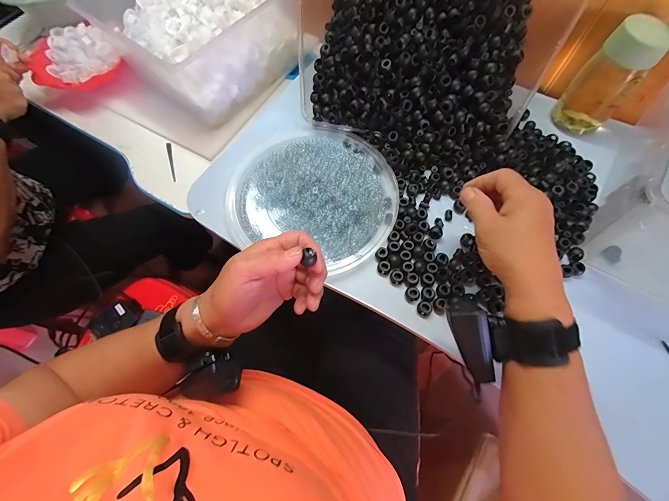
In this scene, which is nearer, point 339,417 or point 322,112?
point 339,417

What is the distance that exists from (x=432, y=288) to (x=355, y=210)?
140mm

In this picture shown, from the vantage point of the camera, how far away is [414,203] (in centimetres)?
42.6

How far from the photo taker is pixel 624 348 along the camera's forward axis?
1.189ft

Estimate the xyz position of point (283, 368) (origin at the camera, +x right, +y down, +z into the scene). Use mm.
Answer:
(-78, 179, 457)

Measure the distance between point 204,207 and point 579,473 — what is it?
47.8cm

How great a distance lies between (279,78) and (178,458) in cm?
64.8

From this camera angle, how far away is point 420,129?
0.44 meters

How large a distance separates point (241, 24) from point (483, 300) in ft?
1.84

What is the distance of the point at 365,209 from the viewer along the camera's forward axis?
0.41 meters

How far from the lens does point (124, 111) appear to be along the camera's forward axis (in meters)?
0.63

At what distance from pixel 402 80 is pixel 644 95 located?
14.72 inches

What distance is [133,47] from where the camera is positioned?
1.713 feet

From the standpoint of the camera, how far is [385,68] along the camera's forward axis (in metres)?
0.42

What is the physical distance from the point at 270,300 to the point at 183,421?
12.6 cm

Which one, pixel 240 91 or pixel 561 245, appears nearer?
pixel 561 245

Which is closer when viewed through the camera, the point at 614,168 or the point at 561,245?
the point at 561,245

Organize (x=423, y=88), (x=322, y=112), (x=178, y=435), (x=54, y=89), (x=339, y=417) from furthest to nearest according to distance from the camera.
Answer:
(x=54, y=89) → (x=322, y=112) → (x=423, y=88) → (x=339, y=417) → (x=178, y=435)

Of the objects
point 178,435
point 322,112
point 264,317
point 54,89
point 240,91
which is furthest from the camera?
point 54,89

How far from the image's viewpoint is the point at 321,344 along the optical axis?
18.55 inches

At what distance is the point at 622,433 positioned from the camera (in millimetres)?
351

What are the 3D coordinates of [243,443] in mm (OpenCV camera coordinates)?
(-71, 151, 235)

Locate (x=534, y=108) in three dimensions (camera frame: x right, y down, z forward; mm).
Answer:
(327, -233, 493)
